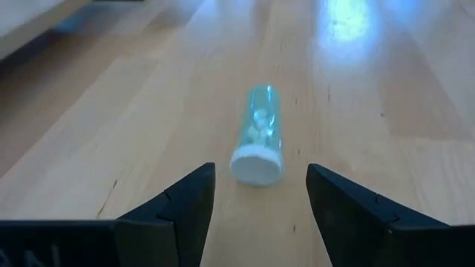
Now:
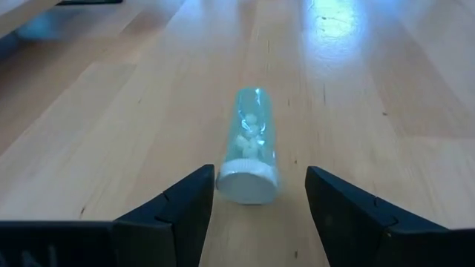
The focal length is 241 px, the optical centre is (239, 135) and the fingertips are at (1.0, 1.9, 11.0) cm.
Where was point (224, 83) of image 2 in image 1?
[238, 81]
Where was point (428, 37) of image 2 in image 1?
[433, 47]
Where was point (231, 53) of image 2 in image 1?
[245, 53]
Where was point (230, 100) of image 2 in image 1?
[243, 97]
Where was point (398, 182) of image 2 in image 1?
[390, 177]
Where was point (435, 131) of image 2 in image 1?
[427, 134]
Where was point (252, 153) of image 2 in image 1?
[261, 141]
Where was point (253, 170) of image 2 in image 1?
[262, 154]
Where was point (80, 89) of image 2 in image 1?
[107, 81]
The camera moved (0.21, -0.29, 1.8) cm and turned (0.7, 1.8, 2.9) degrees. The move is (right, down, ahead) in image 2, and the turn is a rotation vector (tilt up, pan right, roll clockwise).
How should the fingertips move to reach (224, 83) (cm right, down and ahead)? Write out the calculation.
Match in image 1: (238, 81)
Lens distortion: small
Corrected for the turn = (238, 81) rotated by (-0.7, -1.8, -2.9) degrees = (228, 84)
Disparity in x = 228 − 224 = 4 px, too small to triangulate
Depth by eye ≈ 18.2 cm
Right of the camera = (x − centre x) × depth ÷ focal length = (224 − 239) × 18.2 ÷ 241 = -1.1 cm
Down from the camera = (y − centre y) × depth ÷ focal length = (83 − 135) × 18.2 ÷ 241 = -3.9 cm
From the fingertips = (right, down, depth) − fingertips = (-1.1, -3.9, 18.2) − (1.0, 1.9, 11.0) = (-2.1, -5.8, 7.2) cm
Would closing now pinch that exact spot? no
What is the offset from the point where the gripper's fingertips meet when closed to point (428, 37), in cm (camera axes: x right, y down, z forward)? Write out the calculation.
Match in image 1: (433, 47)
Lens distortion: small, but there's too little parallax to triangulate reliably
Depth by eye ≈ 20.8 cm
Right of the camera ≈ 16.5 cm
Down from the camera ≈ -8.6 cm
From the fingertips = (right, down, depth) − fingertips = (16.5, -8.6, 20.8) − (1.0, 1.9, 11.0) = (15.5, -10.5, 9.8) cm
Would closing now pinch that exact spot? no
